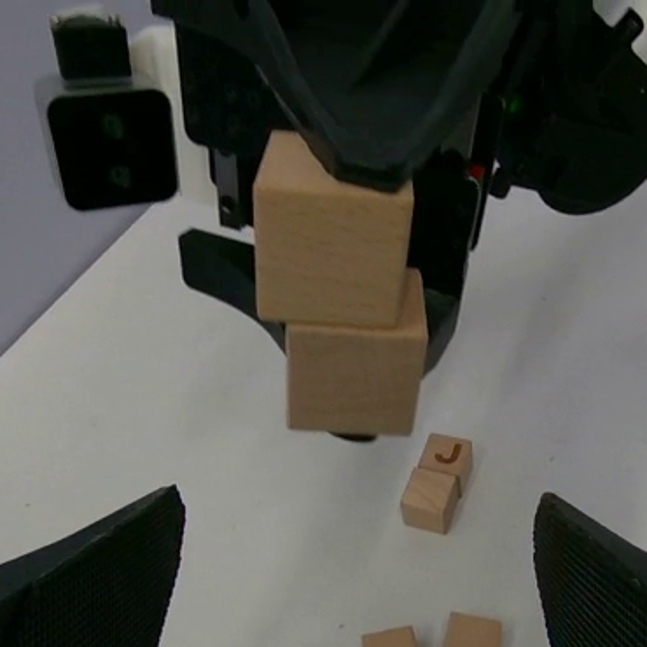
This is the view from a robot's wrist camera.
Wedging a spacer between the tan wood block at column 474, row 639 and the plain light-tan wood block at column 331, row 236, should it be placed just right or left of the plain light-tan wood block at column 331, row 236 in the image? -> Right
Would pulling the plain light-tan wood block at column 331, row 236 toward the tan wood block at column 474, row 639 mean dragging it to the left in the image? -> No
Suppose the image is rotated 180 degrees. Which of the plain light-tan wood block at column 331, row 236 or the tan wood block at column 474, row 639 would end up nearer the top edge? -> The tan wood block
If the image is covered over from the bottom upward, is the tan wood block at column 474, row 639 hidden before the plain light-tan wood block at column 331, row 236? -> Yes
